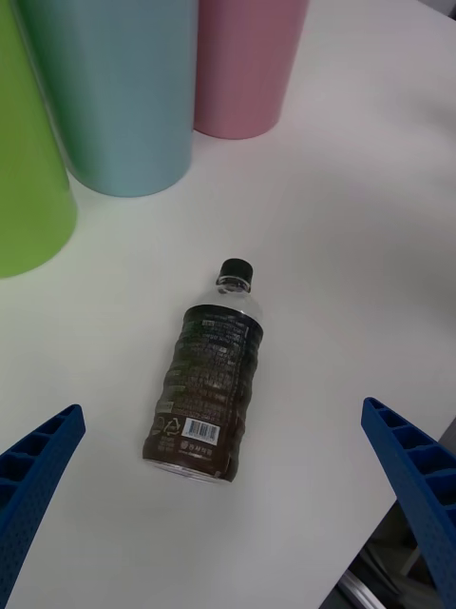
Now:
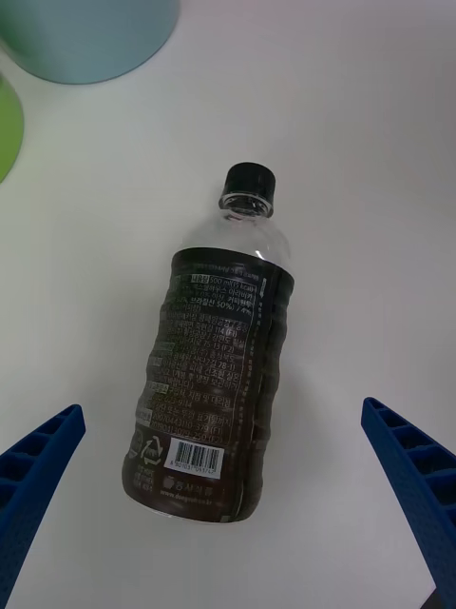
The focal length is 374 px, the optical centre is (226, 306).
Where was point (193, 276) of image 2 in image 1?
[203, 321]
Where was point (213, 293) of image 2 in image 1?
[216, 332]
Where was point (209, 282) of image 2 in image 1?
[214, 325]
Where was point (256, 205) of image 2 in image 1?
[240, 284]
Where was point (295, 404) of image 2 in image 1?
[261, 418]
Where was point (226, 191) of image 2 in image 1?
[221, 275]
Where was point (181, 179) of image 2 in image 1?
[188, 265]
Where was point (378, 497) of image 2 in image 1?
[316, 482]
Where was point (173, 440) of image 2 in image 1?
[187, 419]
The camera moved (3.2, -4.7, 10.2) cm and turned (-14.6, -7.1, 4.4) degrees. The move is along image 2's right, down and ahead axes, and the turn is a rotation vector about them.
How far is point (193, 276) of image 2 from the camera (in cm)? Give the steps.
Match in image 1: (203, 321)
Lens distortion: small
With the camera's turn undone = (203, 321) rotated by (14.6, 7.1, -4.4) degrees = (247, 224)
Disparity in x = 247 − 193 = 54 px
Pixels from centre = 247 − 226 = 21 px
Depth = (focal length × move right − pixels from centre × move ahead) ÷ disparity = (374 × 3.2 − 21 × 10.2) ÷ 54 = (1196.8 − 214.2) ÷ 54 = 982.6 ÷ 54 = 18.2 cm
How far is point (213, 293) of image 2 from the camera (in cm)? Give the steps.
Match in image 1: (216, 332)
Lens distortion: small
With the camera's turn undone = (216, 332) rotated by (14.6, 7.1, -4.4) degrees = (261, 235)
Disparity in y = 235 − 293 = -58 px
Pixels from centre = 235 − 306 = -71 px
Depth = (focal length × move down − pixels from centre × move ahead) ÷ disparity = (374 × (-4.7) − (-71) × 10.2) ÷ (-58) = (-1757.8 − (-724.2)) ÷ (-58) = -1033.6 ÷ (-58) = 17.8 cm
